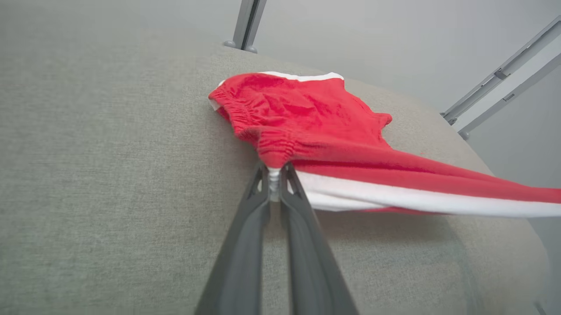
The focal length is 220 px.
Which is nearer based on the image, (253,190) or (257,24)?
(253,190)

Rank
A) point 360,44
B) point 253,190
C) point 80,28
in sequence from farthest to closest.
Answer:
point 360,44, point 80,28, point 253,190

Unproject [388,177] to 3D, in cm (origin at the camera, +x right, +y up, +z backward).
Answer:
(6.2, -1.6, -12.1)

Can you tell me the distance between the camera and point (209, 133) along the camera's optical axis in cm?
22.8

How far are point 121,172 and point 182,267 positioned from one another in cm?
9.3

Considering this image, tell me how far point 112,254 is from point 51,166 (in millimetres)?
88

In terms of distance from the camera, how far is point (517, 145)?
0.782m

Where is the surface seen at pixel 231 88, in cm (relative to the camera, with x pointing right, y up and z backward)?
(-5.7, 7.4, -25.1)

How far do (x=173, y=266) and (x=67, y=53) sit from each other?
10.74 inches

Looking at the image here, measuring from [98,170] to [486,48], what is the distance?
4.000 ft

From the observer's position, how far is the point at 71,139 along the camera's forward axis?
0.575 ft

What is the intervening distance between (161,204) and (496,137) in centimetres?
120.6

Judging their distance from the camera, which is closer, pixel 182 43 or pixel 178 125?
pixel 178 125

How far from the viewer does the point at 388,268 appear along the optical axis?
0.713ft

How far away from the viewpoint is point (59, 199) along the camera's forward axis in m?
0.148

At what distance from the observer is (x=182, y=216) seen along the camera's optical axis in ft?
0.566

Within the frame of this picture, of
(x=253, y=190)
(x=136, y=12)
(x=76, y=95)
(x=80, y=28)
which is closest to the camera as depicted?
(x=253, y=190)

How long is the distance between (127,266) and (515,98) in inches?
49.62

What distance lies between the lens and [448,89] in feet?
3.115

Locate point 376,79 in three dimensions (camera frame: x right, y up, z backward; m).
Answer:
(0.388, 0.285, -0.852)

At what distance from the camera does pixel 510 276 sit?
11.10 inches

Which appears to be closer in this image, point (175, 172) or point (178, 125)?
point (175, 172)

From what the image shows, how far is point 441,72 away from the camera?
861 mm
